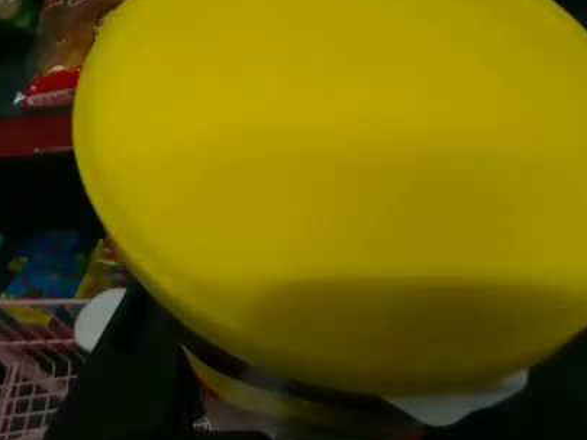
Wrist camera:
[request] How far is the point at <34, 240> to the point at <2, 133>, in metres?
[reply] 0.499 m
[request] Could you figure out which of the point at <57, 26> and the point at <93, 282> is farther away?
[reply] the point at <93, 282>
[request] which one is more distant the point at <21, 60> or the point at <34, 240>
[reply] the point at <34, 240>
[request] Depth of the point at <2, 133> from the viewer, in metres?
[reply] 0.513 m
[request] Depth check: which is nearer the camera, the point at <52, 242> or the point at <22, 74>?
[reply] the point at <22, 74>
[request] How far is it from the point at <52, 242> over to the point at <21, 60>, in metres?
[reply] 0.432 m
